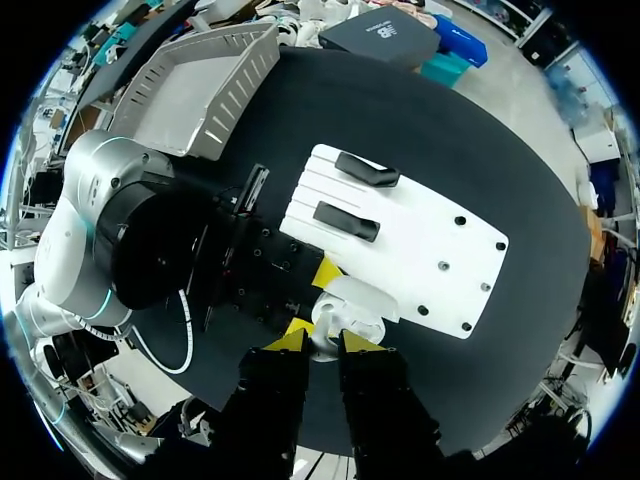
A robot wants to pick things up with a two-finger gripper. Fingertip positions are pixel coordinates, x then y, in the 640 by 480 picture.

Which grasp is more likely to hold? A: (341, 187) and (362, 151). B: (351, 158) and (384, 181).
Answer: A

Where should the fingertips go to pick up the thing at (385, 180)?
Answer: [[358, 191], [371, 158]]

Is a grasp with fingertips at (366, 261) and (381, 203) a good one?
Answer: Yes

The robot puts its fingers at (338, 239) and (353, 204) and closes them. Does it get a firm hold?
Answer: Yes

